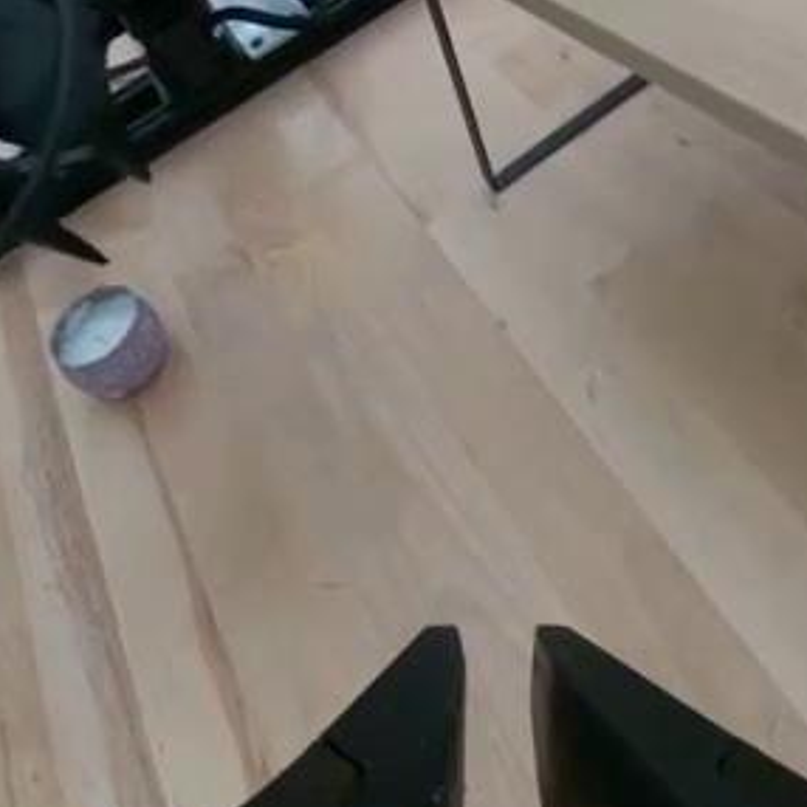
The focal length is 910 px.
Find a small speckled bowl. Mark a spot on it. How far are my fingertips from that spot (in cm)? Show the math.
Where the fingertips would meet: pixel (490, 657), depth ≈ 10.9 cm
Small speckled bowl: pixel (111, 345), depth ≈ 49.4 cm
Forward = object depth - fingertip depth = 49.4 - 10.9 = 38.5 cm
Right of the fingertips ≈ -16.8 cm
Down from the fingertips ≈ -10.3 cm
Straight-line distance = sqrt(forward^2 + right^2 + down^2) = sqrt(38.5^2 + (-16.8)^2 + (-10.3)^2) = 43.3 cm
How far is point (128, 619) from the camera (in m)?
0.441
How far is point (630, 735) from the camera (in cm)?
7.5
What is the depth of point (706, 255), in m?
0.427
